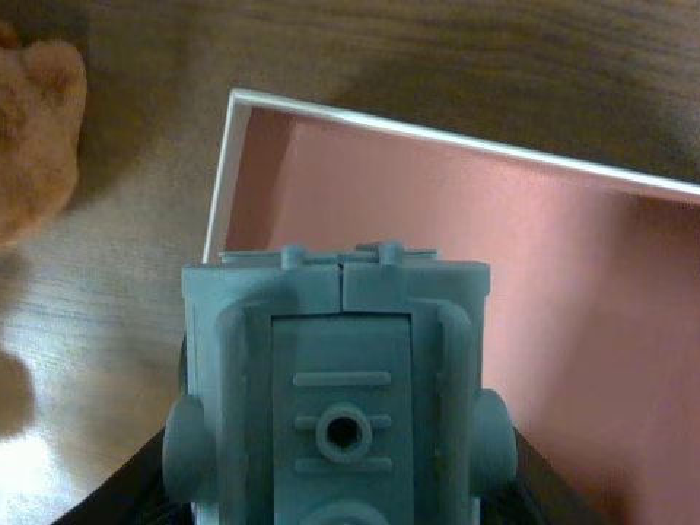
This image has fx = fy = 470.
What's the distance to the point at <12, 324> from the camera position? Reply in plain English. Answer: The point at <12, 324> sits 24.7 cm from the camera.
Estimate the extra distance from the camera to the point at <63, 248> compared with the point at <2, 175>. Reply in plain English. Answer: The depth offset of the point at <63, 248> relative to the point at <2, 175> is 6.0 cm.
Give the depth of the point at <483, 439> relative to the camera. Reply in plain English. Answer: The z-distance from the camera to the point at <483, 439> is 6.5 cm.
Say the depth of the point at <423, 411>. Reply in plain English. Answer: The point at <423, 411> has a depth from the camera of 6.2 cm.
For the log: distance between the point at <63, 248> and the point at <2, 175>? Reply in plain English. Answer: The Euclidean distance from the point at <63, 248> to the point at <2, 175> measures 6.7 cm.
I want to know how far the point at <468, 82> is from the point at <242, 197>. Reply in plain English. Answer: Taking depth into account, the point at <468, 82> and the point at <242, 197> are 11.3 cm apart.
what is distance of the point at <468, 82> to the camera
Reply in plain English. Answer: Judging by eye, the point at <468, 82> is 20.5 cm from the camera.
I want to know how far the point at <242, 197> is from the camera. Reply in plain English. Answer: Relative to the camera, the point at <242, 197> sits at a depth of 22.3 cm.
